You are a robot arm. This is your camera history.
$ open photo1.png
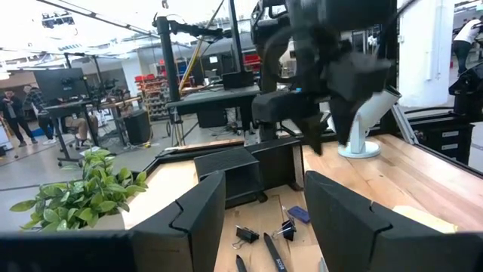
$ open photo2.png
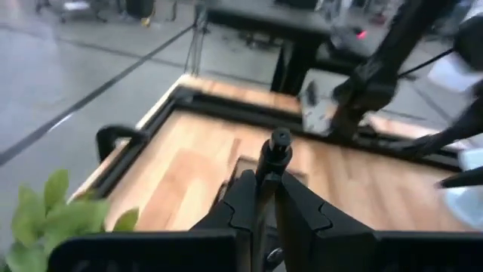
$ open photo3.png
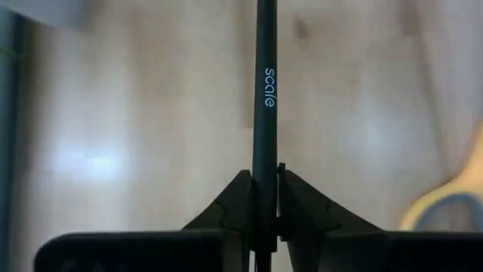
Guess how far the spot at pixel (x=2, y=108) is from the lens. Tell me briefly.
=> Around 241 mm.
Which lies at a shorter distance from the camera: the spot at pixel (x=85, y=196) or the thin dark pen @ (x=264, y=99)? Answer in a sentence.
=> Pretty sure it's the thin dark pen @ (x=264, y=99).
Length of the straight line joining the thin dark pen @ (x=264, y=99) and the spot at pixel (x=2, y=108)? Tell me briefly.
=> About 286 mm, straight-line.
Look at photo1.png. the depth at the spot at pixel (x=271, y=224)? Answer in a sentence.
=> I'd estimate 340 mm.
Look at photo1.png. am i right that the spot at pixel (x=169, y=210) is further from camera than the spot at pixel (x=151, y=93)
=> No.
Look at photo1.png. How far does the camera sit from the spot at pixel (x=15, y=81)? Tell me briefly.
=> Around 3214 mm.
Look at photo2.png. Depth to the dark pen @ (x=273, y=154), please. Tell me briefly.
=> Close to 89 mm.
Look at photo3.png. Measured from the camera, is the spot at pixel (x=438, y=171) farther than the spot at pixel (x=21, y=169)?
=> No.
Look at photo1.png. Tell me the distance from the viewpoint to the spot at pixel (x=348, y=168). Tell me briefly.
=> Somewhere near 450 mm.
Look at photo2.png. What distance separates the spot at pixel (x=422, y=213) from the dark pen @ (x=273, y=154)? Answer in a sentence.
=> It comes to 437 mm.
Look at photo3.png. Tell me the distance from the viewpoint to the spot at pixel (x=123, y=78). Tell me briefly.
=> Looks like 218 mm.
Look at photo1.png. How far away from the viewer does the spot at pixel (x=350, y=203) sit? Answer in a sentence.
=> I'd estimate 73 mm.
